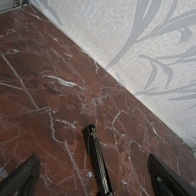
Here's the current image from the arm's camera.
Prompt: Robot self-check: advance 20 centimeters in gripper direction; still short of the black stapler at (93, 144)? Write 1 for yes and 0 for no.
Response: 0

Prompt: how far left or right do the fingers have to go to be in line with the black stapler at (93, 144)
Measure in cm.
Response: 0.2 centimeters right

